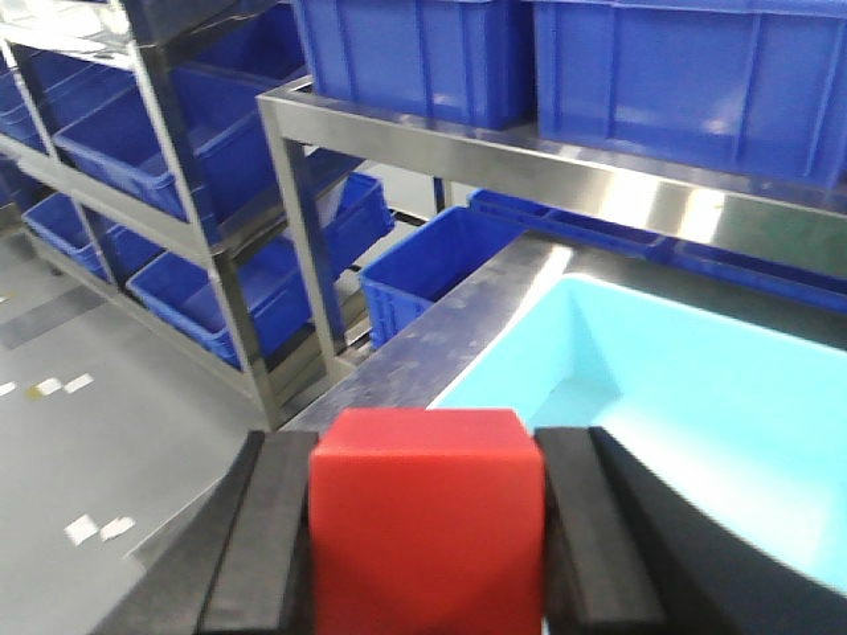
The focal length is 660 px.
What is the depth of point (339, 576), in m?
0.095
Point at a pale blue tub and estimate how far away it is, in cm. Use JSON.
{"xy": [690, 397], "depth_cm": 47.7}
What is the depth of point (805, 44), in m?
0.555
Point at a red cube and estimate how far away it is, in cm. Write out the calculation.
Position in the image: (428, 511)
Opposite edges: (310, 521), (544, 521)
Size in the image = 544 − 310 = 234 px
Real size ≈ 3.3 cm
Depth = focal length × real size / size in the image = 660 × 3.3 / 234 = 9.3 cm
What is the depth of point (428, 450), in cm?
9.2
